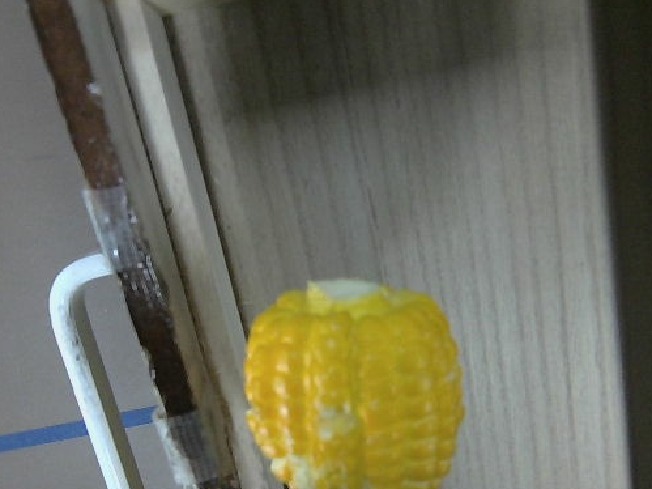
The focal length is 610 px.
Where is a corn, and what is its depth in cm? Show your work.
Position in the image: (353, 377)
Edges: (255, 436), (455, 436)
Size in pixels = 455 - 255 = 200 px
Actual size ≈ 4.2 cm
Distance from the camera = focal length × actual size / size in pixels = 610 × 4.2 / 200 = 12.8 cm
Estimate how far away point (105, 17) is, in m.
0.157
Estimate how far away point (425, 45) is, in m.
0.207
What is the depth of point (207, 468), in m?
0.162
